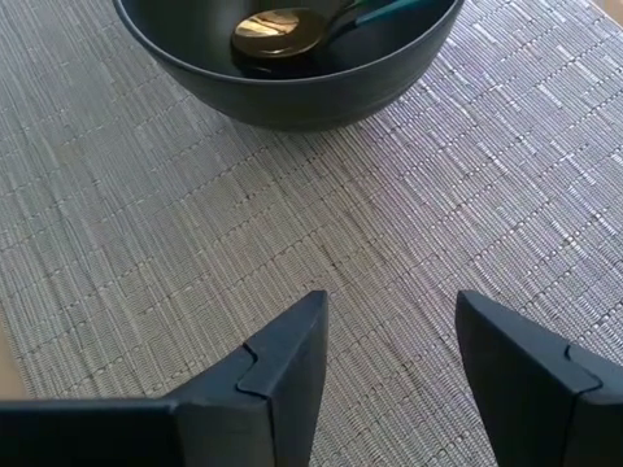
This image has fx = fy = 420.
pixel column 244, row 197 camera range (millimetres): 214
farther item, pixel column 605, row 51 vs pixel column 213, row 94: pixel column 605, row 51
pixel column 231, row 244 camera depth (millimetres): 206
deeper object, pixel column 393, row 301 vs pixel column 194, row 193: pixel column 194, row 193
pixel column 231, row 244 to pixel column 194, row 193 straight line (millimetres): 36
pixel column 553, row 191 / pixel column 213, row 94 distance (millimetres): 159
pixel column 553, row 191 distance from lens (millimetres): 191
